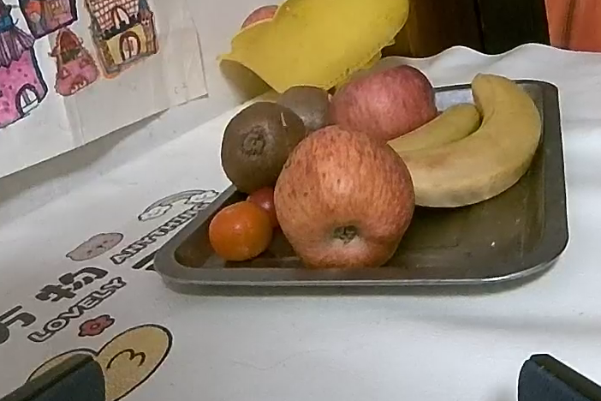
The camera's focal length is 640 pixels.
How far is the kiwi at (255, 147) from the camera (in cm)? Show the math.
Physical size ≈ 5.5 cm
Opposite edges: (231, 182), (284, 105)
Apparent size = √((284 - 231)² + (182 - 105)²) = 93 px
Distance from the camera = focal length × physical size / apparent size = 640 × 5.5 / 93 = 37.8 cm
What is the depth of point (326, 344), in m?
0.251
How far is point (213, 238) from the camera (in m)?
0.338
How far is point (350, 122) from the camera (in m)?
0.406
